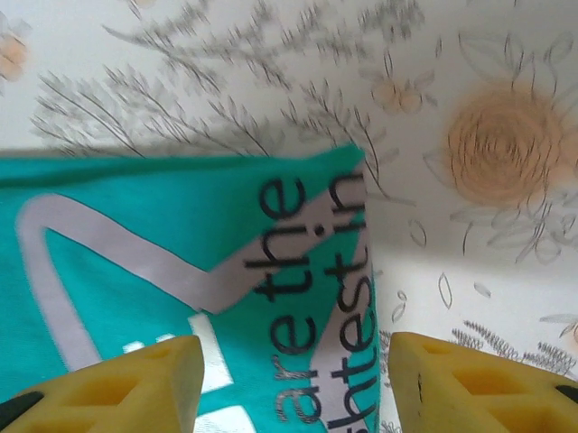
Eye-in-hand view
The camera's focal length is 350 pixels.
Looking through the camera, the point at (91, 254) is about twelve centimetres away.
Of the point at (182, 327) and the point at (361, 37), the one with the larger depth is the point at (361, 37).
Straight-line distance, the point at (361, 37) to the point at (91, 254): twelve centimetres.
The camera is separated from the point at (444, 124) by thirteen centimetres.
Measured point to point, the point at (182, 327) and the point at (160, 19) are twelve centimetres apart.
